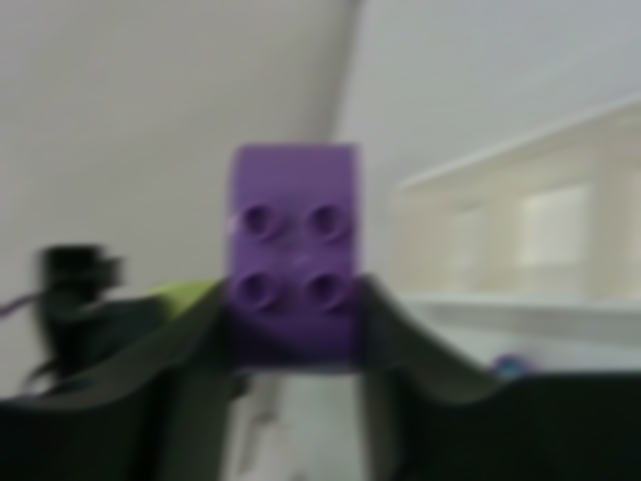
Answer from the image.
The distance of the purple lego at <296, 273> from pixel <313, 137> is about 75.8 centimeters.
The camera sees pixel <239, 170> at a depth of 12.8 centimeters.
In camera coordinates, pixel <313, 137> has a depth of 85.8 centimeters.
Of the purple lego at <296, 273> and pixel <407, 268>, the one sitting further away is pixel <407, 268>.
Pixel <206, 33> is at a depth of 79.1 centimeters.
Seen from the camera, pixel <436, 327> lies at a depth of 43.6 centimeters.
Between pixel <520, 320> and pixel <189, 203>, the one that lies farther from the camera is pixel <189, 203>.
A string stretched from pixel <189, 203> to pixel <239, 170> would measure 68.5 centimeters.
